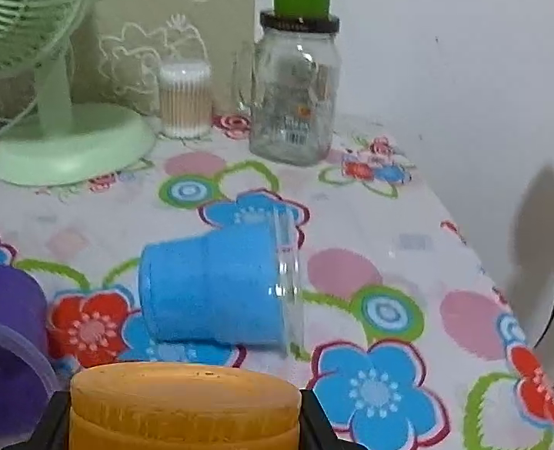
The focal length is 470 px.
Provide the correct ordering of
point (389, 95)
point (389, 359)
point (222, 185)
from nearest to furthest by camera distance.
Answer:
point (389, 359) → point (222, 185) → point (389, 95)

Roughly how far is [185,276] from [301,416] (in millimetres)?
135

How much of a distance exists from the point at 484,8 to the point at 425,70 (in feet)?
0.408

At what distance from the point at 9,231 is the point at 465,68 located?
1.851 feet

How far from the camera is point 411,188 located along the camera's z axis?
44.2cm

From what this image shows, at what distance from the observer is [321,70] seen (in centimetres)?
40.9

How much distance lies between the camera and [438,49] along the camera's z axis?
21.85 inches

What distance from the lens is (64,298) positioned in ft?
0.894

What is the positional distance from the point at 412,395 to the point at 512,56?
52.7cm

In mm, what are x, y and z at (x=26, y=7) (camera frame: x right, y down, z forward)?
(-167, -162, 277)

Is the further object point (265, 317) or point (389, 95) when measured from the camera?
point (389, 95)

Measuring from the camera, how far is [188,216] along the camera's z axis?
1.190ft

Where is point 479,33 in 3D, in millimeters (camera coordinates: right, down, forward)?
(274, -252, 547)

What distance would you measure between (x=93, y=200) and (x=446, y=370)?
0.298m

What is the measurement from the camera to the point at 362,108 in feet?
1.929

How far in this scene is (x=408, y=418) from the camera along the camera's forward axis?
0.743 feet

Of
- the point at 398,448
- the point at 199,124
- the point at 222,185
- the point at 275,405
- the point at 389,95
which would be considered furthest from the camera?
the point at 389,95

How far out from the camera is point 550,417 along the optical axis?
232mm

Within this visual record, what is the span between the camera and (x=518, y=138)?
2.086 ft

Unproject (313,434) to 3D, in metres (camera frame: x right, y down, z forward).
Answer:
(0.009, 0.044, 0.095)

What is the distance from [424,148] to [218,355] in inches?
18.94

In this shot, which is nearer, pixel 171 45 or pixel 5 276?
pixel 5 276

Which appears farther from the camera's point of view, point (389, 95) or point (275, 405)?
point (389, 95)
